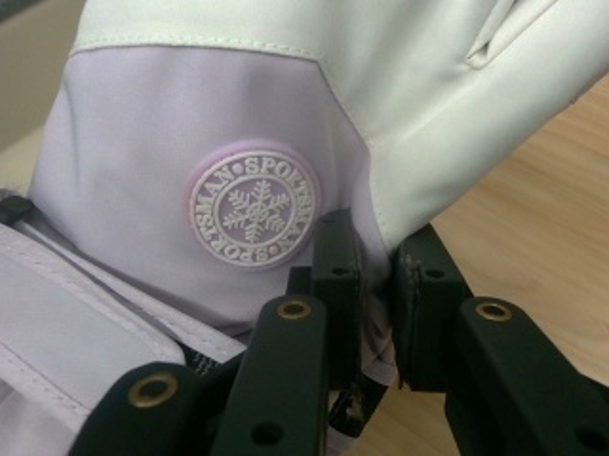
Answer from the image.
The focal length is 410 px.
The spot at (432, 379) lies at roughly 8 cm from the camera.
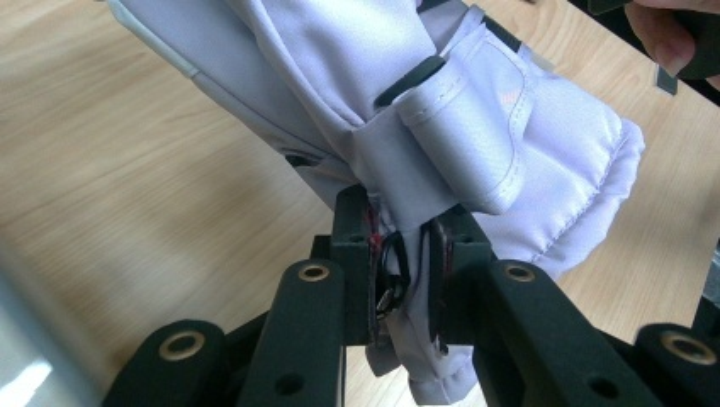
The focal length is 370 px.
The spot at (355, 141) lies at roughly 8 cm from the camera.
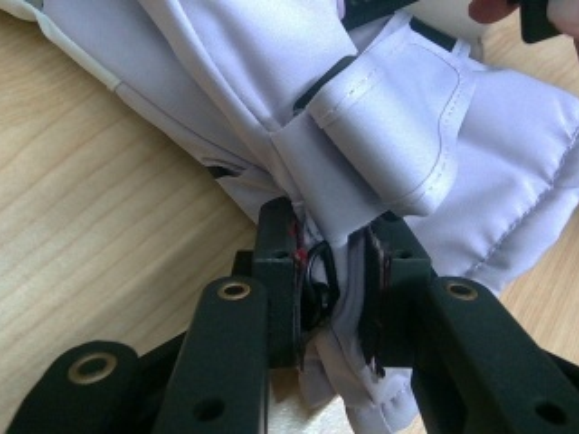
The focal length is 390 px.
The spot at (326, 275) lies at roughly 9 cm from the camera.
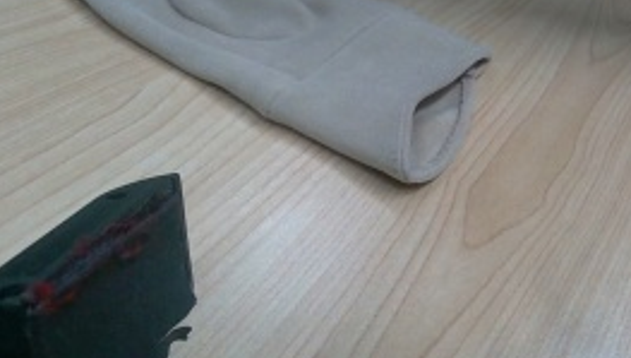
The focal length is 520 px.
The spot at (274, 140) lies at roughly 18 cm from the camera.
